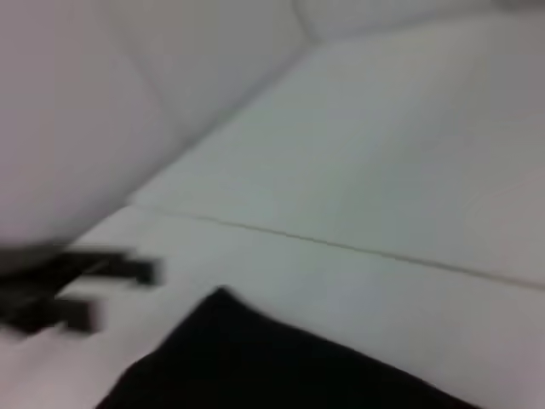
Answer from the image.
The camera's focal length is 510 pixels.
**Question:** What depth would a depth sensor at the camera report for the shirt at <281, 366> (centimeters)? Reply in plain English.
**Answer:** The shirt at <281, 366> has a depth from the camera of 40.7 cm.

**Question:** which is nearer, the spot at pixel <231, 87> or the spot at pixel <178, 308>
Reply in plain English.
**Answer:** Comparing how far the spot at pixel <231, 87> and the spot at pixel <178, 308> are from the camera, the nearer is the spot at pixel <178, 308>.

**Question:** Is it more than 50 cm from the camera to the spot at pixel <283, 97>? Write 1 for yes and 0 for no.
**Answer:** 1

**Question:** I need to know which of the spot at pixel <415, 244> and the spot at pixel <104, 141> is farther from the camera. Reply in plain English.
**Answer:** From the camera's viewpoint, the farther of the spot at pixel <415, 244> and the spot at pixel <104, 141> is the spot at pixel <104, 141>.

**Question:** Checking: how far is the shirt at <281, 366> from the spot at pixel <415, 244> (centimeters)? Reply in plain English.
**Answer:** Measured point to point, the shirt at <281, 366> and the spot at pixel <415, 244> are 16.2 cm apart.

